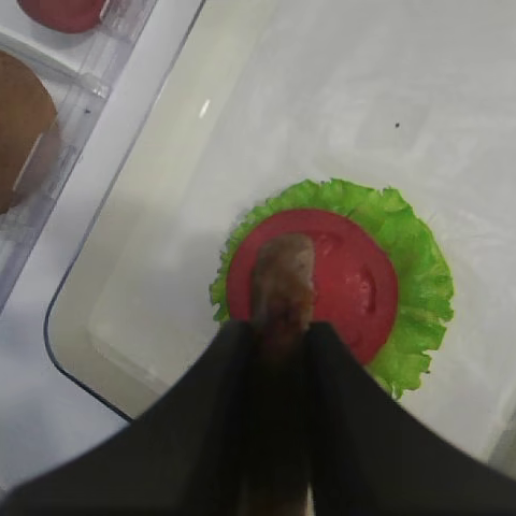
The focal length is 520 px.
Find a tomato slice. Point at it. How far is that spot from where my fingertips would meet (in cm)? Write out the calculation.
Where the fingertips would meet: pixel (282, 349), depth ≈ 12.2 cm
Tomato slice: pixel (70, 16), depth ≈ 31.3 cm
Forward = object depth − fingertip depth = 31.3 − 12.2 = 19.1 cm
Right of the fingertips ≈ -12.6 cm
Down from the fingertips ≈ -15.8 cm
Total distance = √(forward² + right² + down²) = √(19.1² + (-12.6)² + (-15.8)²) = 27.8 cm
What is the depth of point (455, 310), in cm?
25.8
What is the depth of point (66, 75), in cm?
34.7
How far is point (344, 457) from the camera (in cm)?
7.0
